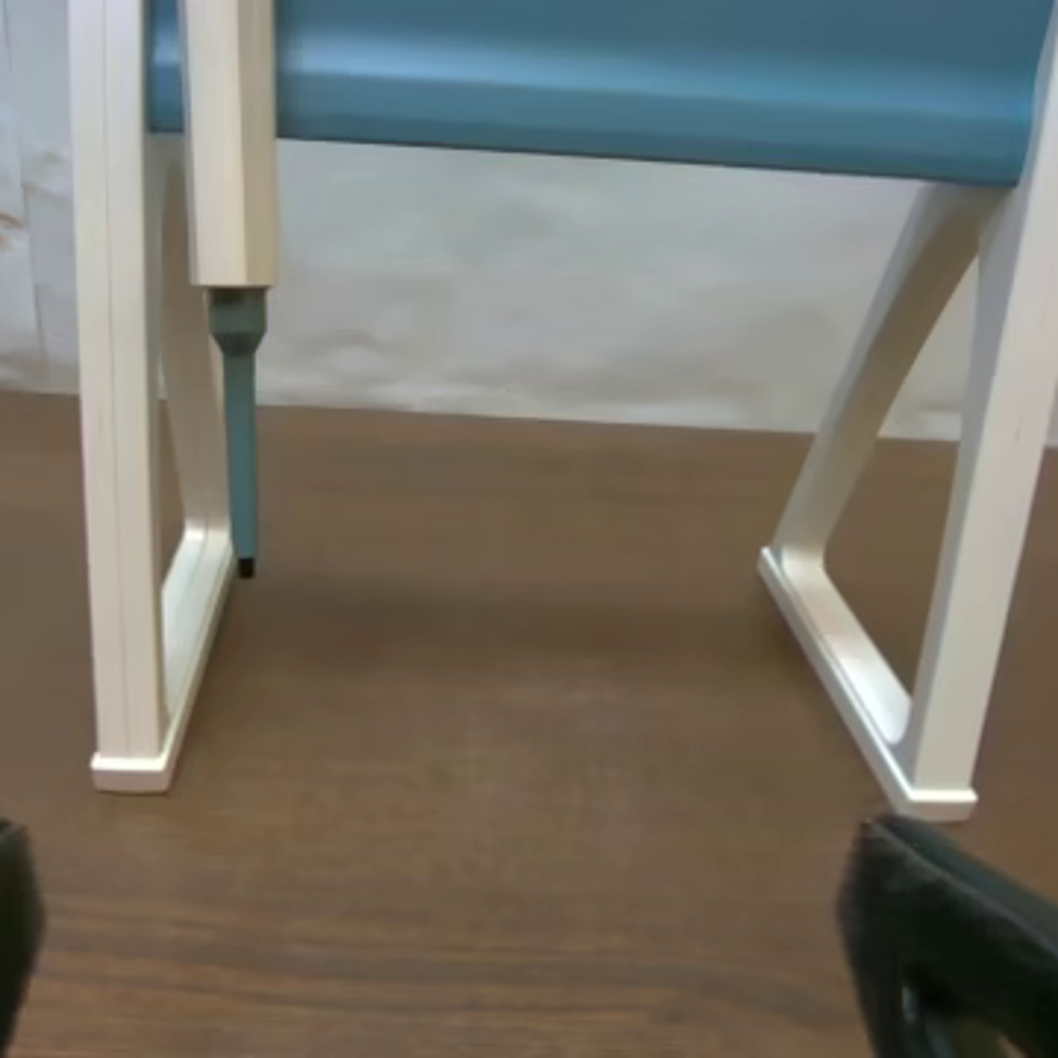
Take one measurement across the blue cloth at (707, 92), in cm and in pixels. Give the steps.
True size ≈ 21.2 cm
Edge pixels: (280, 92), (1033, 92)
Apparent size = 1033 - 280 = 753 px
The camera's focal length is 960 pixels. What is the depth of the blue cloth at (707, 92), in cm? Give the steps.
Distance = focal length · true size / apparent size = 960 · 21.2 / 753 = 27.0 cm
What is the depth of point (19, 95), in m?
0.540
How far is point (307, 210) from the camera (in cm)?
57.3
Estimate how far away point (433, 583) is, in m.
0.456
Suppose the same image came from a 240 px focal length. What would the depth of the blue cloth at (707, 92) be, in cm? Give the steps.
Distance = focal length · true size / apparent size = 240 · 21.2 / 753 = 6.8 cm
